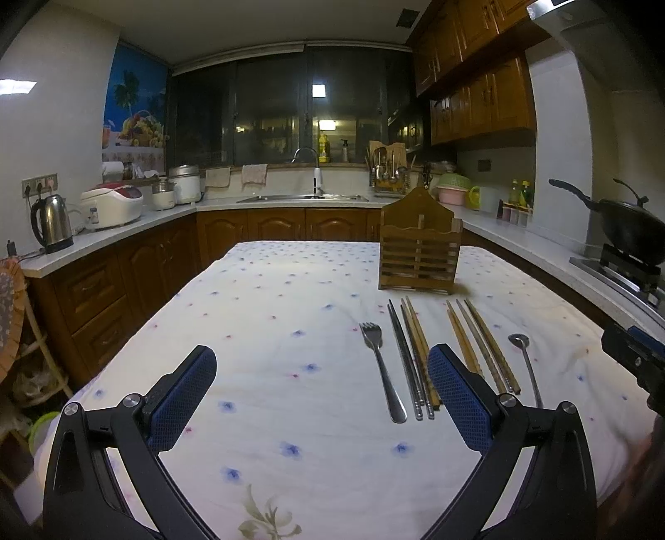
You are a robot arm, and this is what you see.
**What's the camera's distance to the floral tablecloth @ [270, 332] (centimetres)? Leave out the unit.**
32.3

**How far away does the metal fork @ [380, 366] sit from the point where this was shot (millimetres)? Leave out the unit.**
262

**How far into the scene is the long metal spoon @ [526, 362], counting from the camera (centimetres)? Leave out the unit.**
23.1

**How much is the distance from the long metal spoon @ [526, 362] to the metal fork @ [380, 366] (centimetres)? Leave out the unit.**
19.6

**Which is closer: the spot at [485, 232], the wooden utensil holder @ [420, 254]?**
wooden utensil holder @ [420, 254]

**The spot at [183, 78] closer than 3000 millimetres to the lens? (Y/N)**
Y.

